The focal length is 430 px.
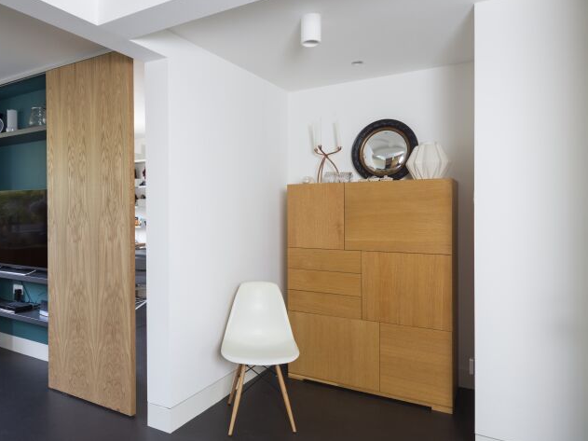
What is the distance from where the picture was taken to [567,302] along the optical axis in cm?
216

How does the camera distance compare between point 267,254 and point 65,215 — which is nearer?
point 65,215

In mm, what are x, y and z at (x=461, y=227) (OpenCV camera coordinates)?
(1218, 49, 3308)

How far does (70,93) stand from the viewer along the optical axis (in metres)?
2.94

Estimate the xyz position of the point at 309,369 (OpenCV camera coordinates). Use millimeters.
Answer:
(113, 1137, 3329)

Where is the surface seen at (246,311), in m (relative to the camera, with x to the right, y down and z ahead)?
(-0.34, 0.64, 3.01)

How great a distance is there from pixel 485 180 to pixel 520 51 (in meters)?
0.64

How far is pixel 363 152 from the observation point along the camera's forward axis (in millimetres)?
3533

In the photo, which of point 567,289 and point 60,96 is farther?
point 60,96

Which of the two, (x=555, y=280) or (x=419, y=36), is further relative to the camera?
(x=419, y=36)

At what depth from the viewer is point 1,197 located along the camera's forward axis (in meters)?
3.83

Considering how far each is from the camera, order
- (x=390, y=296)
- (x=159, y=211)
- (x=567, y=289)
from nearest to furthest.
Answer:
(x=567, y=289) < (x=159, y=211) < (x=390, y=296)

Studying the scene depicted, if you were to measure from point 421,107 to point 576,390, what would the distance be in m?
2.07

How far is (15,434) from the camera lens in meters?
2.45

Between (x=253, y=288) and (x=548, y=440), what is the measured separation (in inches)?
72.5

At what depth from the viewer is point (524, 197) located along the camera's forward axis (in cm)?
222

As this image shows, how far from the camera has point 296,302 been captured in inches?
133

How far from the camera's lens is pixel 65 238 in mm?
2970

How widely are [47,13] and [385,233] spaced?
2.33 meters

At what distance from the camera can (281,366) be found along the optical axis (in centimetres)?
357

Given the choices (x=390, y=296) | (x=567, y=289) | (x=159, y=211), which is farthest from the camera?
(x=390, y=296)

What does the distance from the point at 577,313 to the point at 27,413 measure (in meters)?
3.24

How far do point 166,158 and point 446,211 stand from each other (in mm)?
1783
